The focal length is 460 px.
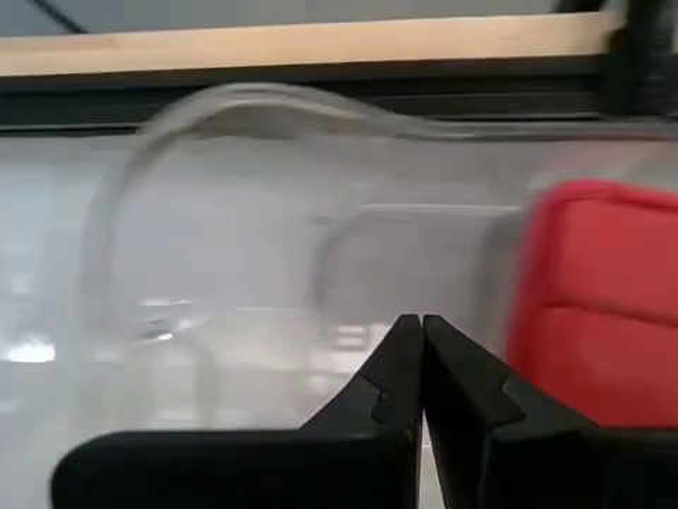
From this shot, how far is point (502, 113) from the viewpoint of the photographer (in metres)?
0.168

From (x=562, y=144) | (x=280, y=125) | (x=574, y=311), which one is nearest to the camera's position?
(x=574, y=311)

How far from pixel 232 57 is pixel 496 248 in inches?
5.13

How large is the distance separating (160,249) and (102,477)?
180mm

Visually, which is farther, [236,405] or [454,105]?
[236,405]

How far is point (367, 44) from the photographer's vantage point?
177 millimetres

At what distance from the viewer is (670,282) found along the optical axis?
0.439 feet

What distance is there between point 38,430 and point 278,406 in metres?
0.115

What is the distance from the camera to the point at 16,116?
0.695 feet

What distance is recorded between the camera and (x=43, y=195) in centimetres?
21.8

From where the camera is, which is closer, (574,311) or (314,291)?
(574,311)

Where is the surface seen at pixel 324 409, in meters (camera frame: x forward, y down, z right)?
(0.064, 0.021, -0.002)

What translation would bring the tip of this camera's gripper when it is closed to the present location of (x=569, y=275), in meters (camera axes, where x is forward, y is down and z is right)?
(0.033, -0.012, 0.053)

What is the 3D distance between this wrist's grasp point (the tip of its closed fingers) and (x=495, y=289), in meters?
0.080

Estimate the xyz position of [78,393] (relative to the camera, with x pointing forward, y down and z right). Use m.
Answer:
(0.216, 0.062, -0.116)

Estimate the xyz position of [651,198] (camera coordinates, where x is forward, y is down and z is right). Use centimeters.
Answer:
(13.8, -1.8, 10.1)

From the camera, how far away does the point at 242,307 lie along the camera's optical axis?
7.81 inches

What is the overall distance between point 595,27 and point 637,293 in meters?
0.097

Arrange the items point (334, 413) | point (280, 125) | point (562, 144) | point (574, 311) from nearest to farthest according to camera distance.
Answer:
1. point (334, 413)
2. point (574, 311)
3. point (562, 144)
4. point (280, 125)

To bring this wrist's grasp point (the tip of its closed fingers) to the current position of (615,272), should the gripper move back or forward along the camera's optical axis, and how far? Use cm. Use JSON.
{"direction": "forward", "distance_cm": 3.0}

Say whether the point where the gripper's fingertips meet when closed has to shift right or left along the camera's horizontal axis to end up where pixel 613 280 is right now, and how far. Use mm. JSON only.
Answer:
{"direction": "right", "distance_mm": 66}

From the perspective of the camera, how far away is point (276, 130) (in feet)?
0.635

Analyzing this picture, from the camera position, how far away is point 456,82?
171 mm

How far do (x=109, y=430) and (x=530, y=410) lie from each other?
21.3cm

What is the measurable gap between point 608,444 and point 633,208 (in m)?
0.133

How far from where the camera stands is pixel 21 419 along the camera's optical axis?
0.222m
